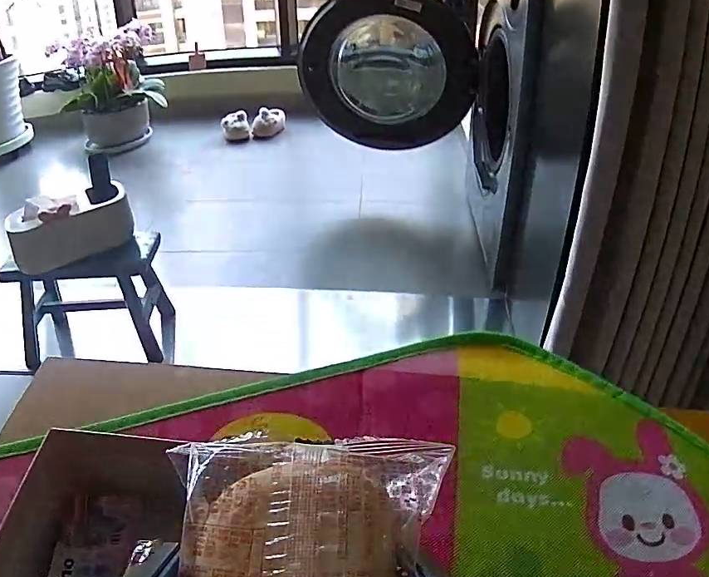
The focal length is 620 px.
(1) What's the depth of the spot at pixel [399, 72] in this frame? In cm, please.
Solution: Around 169.4 centimeters.
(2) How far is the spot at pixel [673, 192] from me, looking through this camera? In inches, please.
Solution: It's about 30.0 inches away.
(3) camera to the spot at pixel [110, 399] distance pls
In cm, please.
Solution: Somewhere near 41.7 centimeters.
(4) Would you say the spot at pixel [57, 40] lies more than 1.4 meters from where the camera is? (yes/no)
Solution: Yes
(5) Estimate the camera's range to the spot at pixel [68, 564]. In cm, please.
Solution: 27.4 centimeters from the camera.
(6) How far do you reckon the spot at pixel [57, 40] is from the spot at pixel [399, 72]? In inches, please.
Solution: It comes to 60.6 inches.
